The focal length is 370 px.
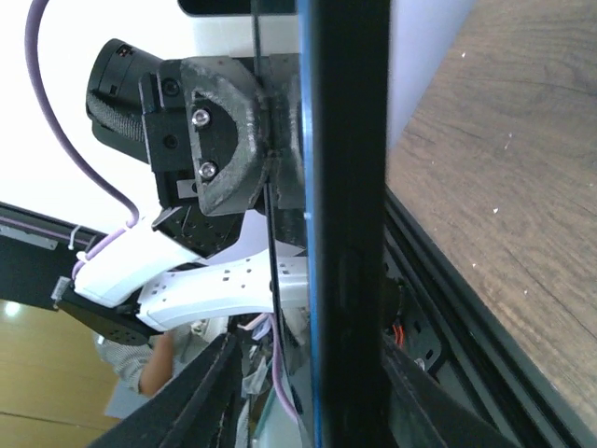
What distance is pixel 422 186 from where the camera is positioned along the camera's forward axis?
1.558 ft

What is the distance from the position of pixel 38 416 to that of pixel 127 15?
3.574 meters

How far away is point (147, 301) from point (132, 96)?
275mm

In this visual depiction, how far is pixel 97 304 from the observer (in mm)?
410

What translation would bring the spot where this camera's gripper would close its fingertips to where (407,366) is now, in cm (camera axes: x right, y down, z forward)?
(2.0, -0.6, -2.4)

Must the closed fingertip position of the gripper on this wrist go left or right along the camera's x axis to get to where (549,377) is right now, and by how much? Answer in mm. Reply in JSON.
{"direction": "right", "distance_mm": 171}

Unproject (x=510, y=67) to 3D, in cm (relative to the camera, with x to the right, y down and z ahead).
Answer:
(23.1, -16.9, 38.8)

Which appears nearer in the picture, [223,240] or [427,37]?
[223,240]

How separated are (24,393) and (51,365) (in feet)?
1.126

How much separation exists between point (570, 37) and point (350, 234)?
39.4 centimetres

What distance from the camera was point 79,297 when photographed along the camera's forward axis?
402 millimetres

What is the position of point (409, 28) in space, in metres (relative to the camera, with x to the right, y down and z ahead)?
(0.180, -0.313, 0.577)

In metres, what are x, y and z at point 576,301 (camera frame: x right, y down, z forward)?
(0.191, 0.053, 0.246)

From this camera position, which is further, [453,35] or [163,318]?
[453,35]

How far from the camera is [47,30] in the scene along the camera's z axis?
528 millimetres

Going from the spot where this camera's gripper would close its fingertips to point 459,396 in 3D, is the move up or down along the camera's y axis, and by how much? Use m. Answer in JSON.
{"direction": "down", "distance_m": 0.113}

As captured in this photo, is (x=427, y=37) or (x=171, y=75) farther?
(x=427, y=37)

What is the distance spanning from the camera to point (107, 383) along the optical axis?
2927 millimetres

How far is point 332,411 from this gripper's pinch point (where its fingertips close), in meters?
0.023

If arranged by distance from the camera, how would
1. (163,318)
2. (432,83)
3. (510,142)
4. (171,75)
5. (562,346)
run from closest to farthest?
(171,75), (562,346), (510,142), (163,318), (432,83)

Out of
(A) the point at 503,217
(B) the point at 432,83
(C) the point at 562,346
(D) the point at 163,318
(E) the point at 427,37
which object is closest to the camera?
(C) the point at 562,346

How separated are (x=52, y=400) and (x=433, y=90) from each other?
11.860 feet

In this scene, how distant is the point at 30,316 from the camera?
2679 millimetres

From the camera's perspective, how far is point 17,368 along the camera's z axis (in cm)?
279.5

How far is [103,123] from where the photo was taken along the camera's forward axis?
23.9cm

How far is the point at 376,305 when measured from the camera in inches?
2.61

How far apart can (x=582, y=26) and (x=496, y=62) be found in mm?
99
